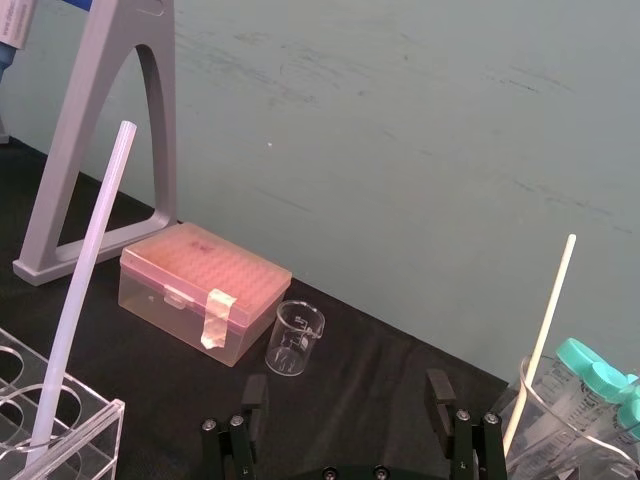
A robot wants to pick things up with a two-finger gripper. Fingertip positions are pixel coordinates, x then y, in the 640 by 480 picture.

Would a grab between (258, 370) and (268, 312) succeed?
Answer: No

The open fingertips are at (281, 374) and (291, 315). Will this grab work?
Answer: Yes

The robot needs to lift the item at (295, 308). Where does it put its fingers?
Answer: [[265, 364], [328, 352]]

